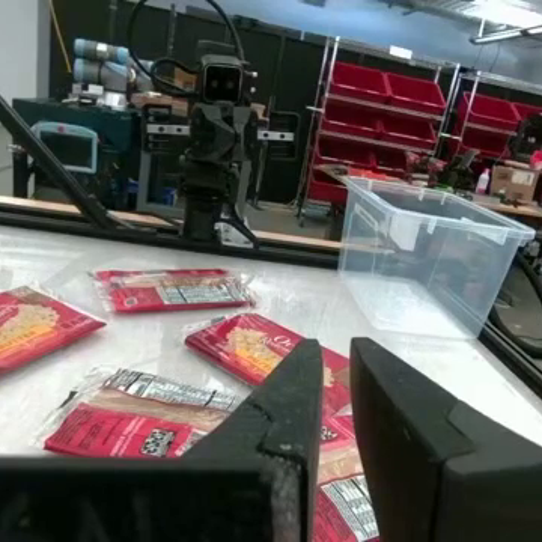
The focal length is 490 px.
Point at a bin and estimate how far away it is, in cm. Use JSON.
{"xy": [428, 249], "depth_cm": 54.5}
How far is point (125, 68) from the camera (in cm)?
255.4
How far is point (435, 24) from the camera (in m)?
4.86
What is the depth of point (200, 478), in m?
0.04
